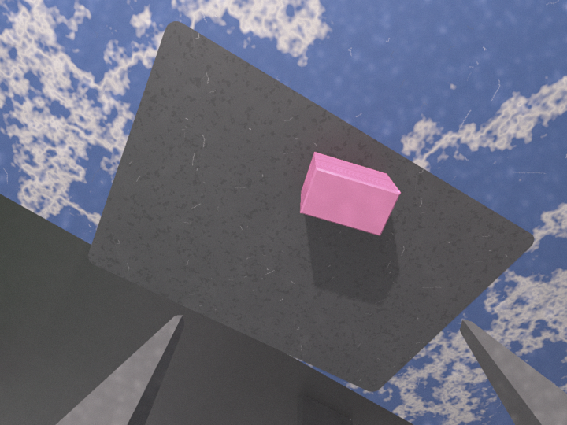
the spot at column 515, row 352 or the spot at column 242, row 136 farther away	the spot at column 515, row 352
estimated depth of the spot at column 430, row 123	23.6 centimeters
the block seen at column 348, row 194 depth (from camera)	21.5 centimeters
